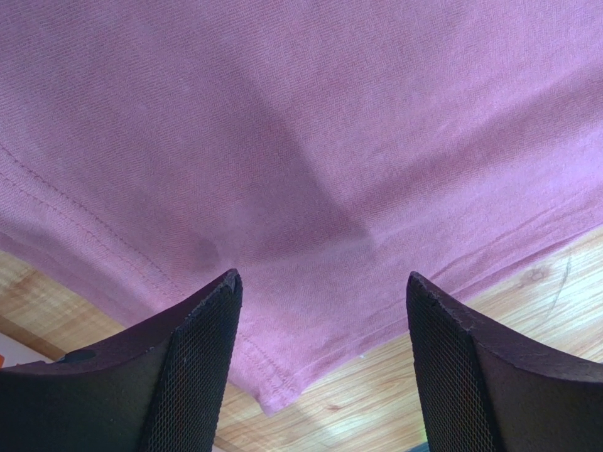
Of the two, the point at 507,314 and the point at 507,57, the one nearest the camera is the point at 507,57.
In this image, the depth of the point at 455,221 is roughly 6.5 inches.
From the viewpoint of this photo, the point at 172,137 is 5.1 inches away.
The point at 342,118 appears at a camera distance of 5.3 inches.
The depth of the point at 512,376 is 2.5 inches.
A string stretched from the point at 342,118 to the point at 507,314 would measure 5.7 inches.
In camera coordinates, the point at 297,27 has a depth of 4.6 inches.
